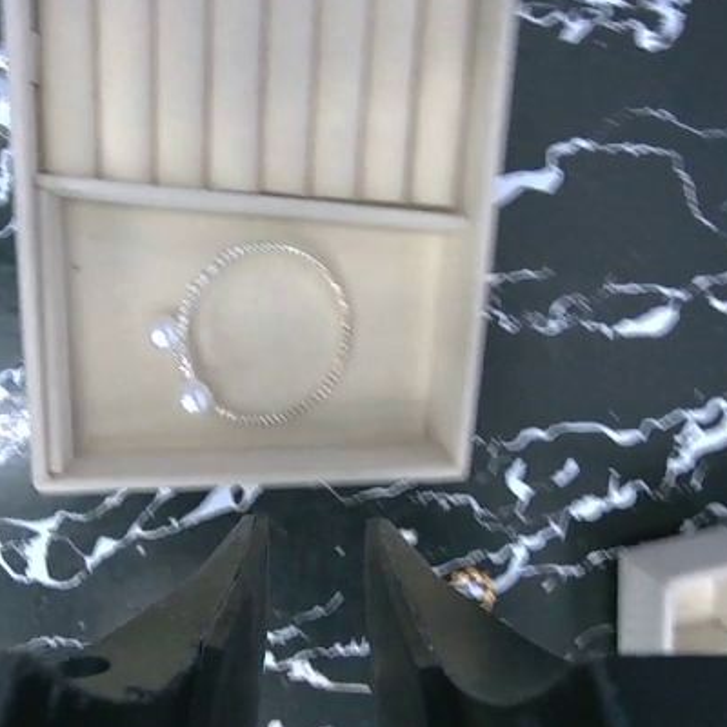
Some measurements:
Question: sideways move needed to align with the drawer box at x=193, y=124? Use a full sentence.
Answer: Seen from the wrist camera, the drawer box is offset from the fingertips by 0.034 metres left.

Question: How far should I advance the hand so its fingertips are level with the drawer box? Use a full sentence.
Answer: The gripper's remaining advance to be level with the drawer box is 0.114 metres.

